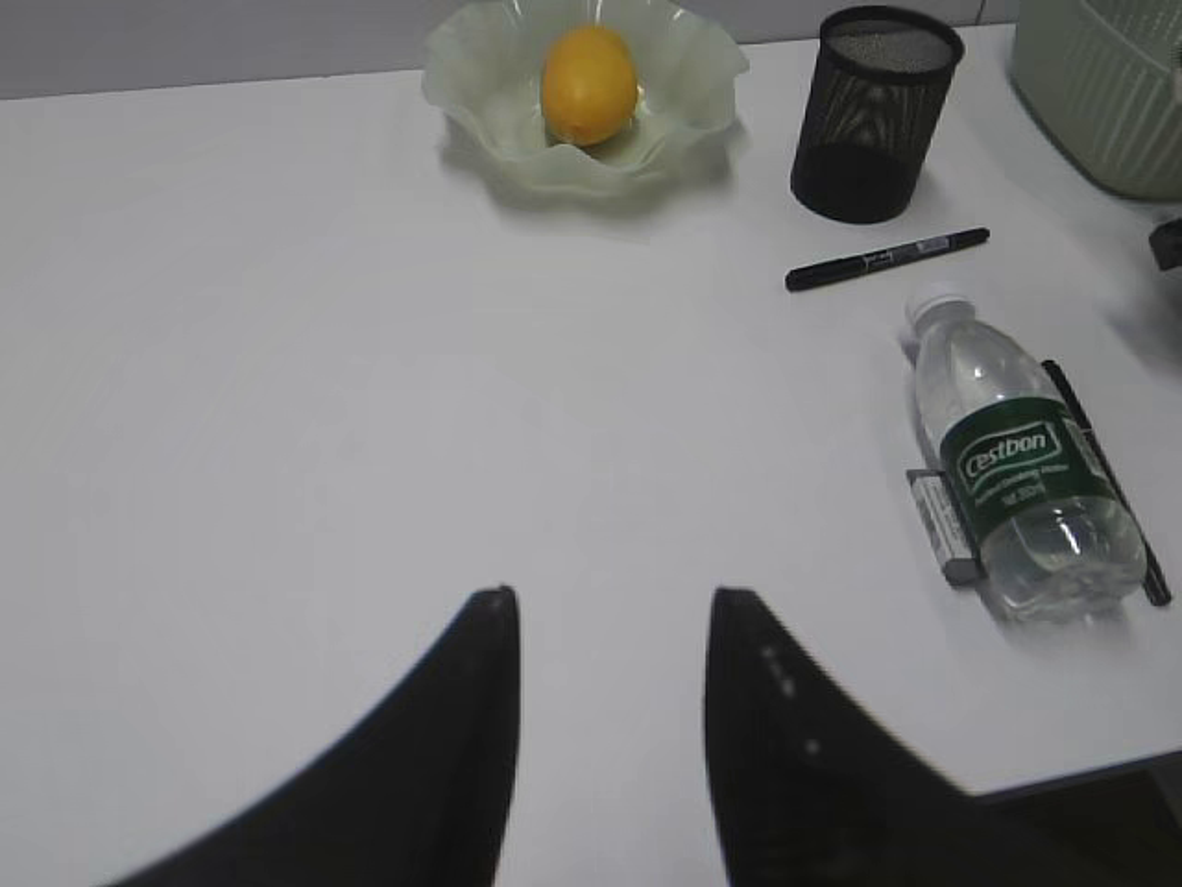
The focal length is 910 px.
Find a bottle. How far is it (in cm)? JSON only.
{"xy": [1053, 527], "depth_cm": 36.0}
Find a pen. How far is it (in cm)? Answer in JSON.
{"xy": [843, 268], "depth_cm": 52.7}
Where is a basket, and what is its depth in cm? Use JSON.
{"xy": [1094, 60], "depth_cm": 57.8}
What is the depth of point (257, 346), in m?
0.480
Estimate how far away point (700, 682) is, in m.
0.364
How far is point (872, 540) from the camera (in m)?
0.411
